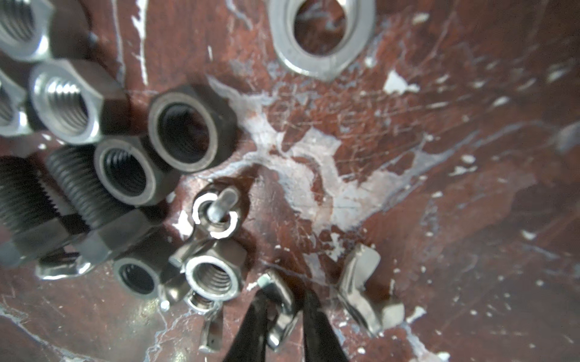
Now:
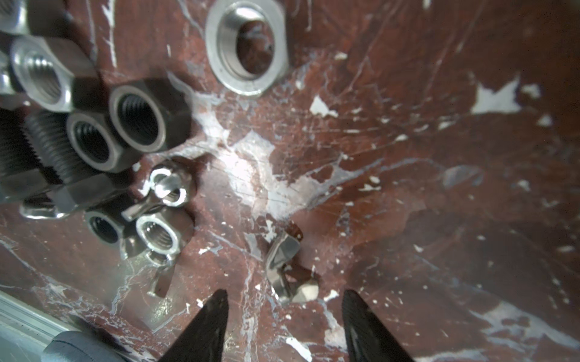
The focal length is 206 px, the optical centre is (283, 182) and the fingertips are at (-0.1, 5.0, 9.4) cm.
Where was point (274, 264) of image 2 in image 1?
[352, 287]
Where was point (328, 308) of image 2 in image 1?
[413, 331]
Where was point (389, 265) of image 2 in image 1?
[491, 263]
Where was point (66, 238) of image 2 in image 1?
[86, 298]
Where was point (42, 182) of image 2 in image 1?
[62, 233]
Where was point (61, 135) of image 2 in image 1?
[87, 171]
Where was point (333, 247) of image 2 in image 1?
[418, 252]
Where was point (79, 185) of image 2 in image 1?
[111, 227]
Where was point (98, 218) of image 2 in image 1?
[128, 266]
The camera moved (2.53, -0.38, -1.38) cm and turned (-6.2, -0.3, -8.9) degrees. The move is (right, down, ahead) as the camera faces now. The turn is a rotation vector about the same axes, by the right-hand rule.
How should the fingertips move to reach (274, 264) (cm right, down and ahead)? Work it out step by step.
In image 1: (352, 287)
Lens distortion: small
Corrected for the turn = (352, 287) rotated by (6.2, 0.3, 8.9) degrees = (335, 269)
Disparity in x = 335 - 274 = 61 px
Pixels from centre = 335 - 283 = 52 px
Depth = (focal length * move right - pixels from centre * move ahead) / disparity = (206 * 2.53 - 52 * (-1.38)) / 61 = (521.18 - (-71.76)) / 61 = 592.94 / 61 = 9.7 cm
Right of the camera: about -0.4 cm
Down from the camera: about 3.7 cm
Offset = (right, down, depth) - fingertips = (-0.4, 3.7, 9.7) - (-0.1, 5.0, 9.4) = (-0.3, -1.3, 0.3) cm
Would the fingertips close on that exact spot? maybe
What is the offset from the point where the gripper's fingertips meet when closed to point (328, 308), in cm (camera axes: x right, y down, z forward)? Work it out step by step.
In image 1: (413, 331)
Lens distortion: small
Corrected for the turn = (413, 331) rotated by (6.2, 0.3, 8.9) degrees = (384, 316)
Disparity in x = 384 - 328 = 56 px
Pixels from centre = 384 - 283 = 101 px
Depth = (focal length * move right - pixels from centre * move ahead) / disparity = (206 * 2.53 - 101 * (-1.38)) / 56 = (521.18 - (-139.38)) / 56 = 660.56 / 56 = 11.8 cm
Right of the camera: about 2.6 cm
Down from the camera: about 6.8 cm
Offset = (right, down, depth) - fingertips = (2.6, 6.8, 11.8) - (-0.1, 5.0, 9.4) = (2.7, 1.8, 2.4) cm
Would the fingertips close on that exact spot? no
